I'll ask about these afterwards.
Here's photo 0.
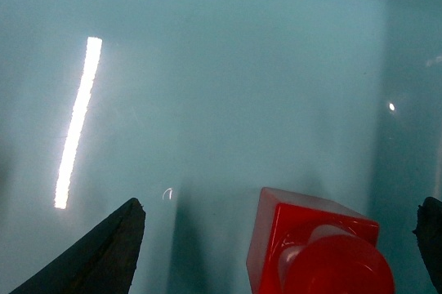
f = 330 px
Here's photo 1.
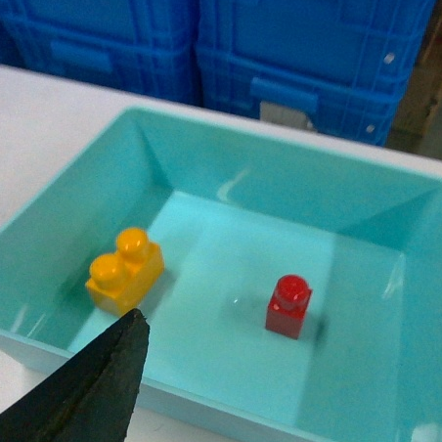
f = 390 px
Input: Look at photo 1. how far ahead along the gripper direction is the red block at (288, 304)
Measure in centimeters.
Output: 15.8 centimetres
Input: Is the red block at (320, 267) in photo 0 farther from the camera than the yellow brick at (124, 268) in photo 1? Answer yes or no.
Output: no
